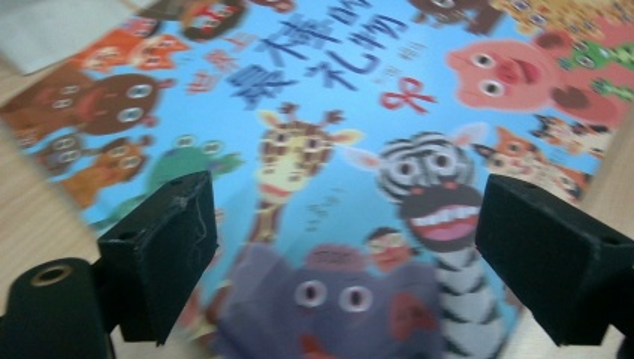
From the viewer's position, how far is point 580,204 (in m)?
0.145

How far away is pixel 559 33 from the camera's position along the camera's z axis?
0.211 meters

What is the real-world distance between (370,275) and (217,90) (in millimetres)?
127

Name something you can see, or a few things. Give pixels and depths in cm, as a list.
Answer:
- book (359, 150): 15.9 cm

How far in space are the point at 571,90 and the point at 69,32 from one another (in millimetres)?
333

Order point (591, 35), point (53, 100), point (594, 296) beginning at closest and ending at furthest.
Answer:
point (594, 296), point (53, 100), point (591, 35)

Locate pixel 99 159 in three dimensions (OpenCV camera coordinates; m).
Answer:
(-0.105, -0.010, 0.155)

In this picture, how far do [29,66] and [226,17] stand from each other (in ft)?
0.433

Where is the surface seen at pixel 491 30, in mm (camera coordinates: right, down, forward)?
(115, -99, 213)

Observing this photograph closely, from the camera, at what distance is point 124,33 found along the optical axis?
0.213 metres

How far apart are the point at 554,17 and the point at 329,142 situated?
0.630ft

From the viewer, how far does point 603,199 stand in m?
0.146

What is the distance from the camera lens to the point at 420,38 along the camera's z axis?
20.8 cm

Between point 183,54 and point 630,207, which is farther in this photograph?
point 183,54

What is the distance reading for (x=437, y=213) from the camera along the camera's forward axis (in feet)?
0.471

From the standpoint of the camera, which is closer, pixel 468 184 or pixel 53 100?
pixel 468 184

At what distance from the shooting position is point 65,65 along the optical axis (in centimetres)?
19.7

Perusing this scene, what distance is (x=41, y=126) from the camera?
0.553 ft
